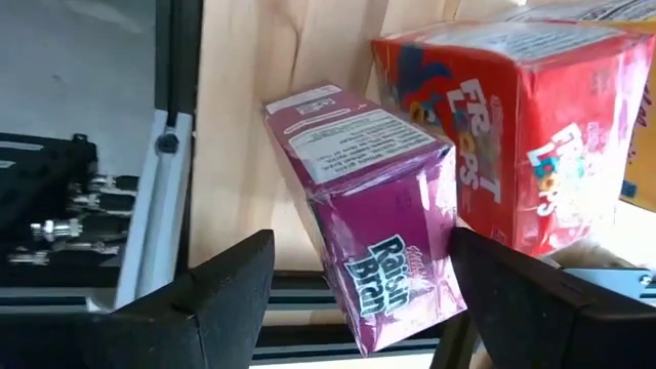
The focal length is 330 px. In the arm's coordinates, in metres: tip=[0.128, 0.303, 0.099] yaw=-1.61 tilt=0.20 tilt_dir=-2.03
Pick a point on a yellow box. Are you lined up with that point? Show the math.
Yellow box: pixel (637, 19)
Going straight down, the gripper lands at: (369, 239)
Error right in the image ≈ 0.096 m
Error up in the image ≈ 0.066 m
Image right, in the arm's axes = (cos(yaw), sin(yaw)) = (cos(-1.61), sin(-1.61)) = (-0.039, -0.999)
Image up, in the arm's axes = (-sin(yaw), cos(yaw)) = (0.999, -0.039)
Move = error right × image right + error up × image up = 0.096 × (-0.039, -0.999) + 0.066 × (0.999, -0.039) = (0.062, -0.098) m
Target = tip + move = (0.128, 0.303) + (0.062, -0.098) = (0.190, 0.205) m
Length of the move = √(0.062² + (-0.098)²) = 0.116 m
Lined up (within 0.02 m)? 0.116 ≥ 0.02, so no
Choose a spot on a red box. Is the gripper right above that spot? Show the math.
Red box: pixel (527, 88)
Going straight down, the gripper lands at: (369, 239)
Error right in the image ≈ 0.040 m
Error up in the image ≈ 0.049 m
Image right, in the arm's axes = (cos(yaw), sin(yaw)) = (cos(-1.61), sin(-1.61)) = (-0.039, -0.999)
Image up, in the arm's axes = (-sin(yaw), cos(yaw)) = (0.999, -0.039)
Move = error right × image right + error up × image up = 0.040 × (-0.039, -0.999) + 0.049 × (0.999, -0.039) = (0.047, -0.042) m
Target = tip + move = (0.128, 0.303) + (0.047, -0.042) = (0.175, 0.261) m
Length of the move = √(0.047² + (-0.042)²) = 0.063 m
Lined up (within 0.02 m)? 0.063 ≥ 0.02, so no
